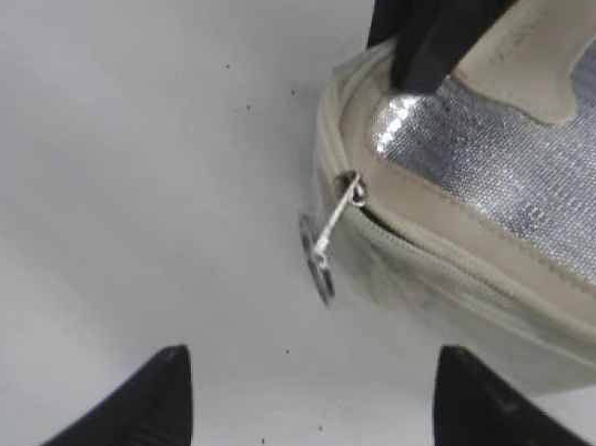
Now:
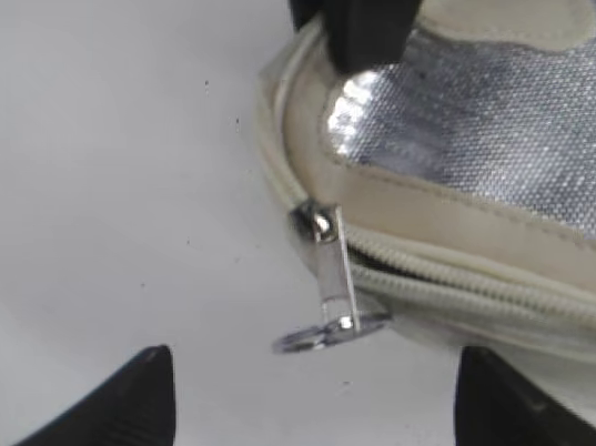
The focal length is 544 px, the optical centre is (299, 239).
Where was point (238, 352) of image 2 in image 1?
[195, 307]
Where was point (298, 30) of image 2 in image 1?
[366, 48]
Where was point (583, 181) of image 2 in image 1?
[542, 215]
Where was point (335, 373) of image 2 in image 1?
[278, 345]
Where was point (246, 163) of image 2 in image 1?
[243, 147]
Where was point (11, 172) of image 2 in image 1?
[14, 89]
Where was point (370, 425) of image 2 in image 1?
[297, 395]
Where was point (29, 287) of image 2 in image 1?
[5, 200]
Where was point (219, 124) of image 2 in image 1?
[227, 106]
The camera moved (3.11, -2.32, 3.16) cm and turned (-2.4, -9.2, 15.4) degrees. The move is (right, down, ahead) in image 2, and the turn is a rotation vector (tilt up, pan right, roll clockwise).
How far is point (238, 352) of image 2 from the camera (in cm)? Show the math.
Same point in image 1: (195, 307)
Lens distortion: small
With the camera's turn undone = (195, 307) rotated by (2.4, 9.2, -15.4) degrees = (301, 296)
Disparity in x = 301 − 238 = 63 px
Pixels from centre = 301 − 299 = 2 px
Depth = (focal length × move right − pixels from centre × move ahead) / disparity = (544 × 3.11 − 2 × 3.16) / 63 = (1691.84 − 6.32) / 63 = 1685.52 / 63 = 26.8 cm
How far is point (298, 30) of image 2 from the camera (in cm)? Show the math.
Same point in image 1: (366, 48)
Lens distortion: small
With the camera's turn undone = (366, 48) rotated by (2.4, 9.2, -15.4) degrees = (399, -7)
Disparity in x = 399 − 298 = 101 px
Pixels from centre = 399 − 299 = 100 px
Depth = (focal length × move right − pixels from centre × move ahead) / disparity = (544 × 3.11 − 100 × 3.16) / 101 = (1691.84 − 316) / 101 = 1375.84 / 101 = 13.6 cm
